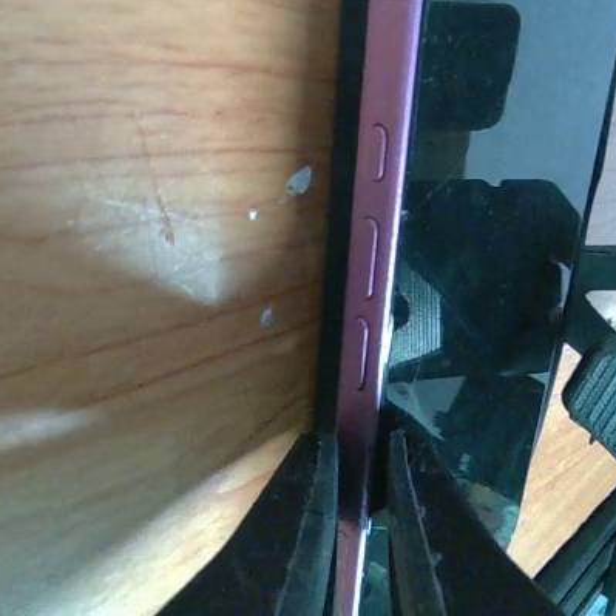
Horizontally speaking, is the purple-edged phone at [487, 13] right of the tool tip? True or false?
True.

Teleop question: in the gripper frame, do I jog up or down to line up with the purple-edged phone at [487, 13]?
It's up in the gripper's frame.

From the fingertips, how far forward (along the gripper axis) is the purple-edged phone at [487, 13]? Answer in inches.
0.8 inches in the pointing direction.

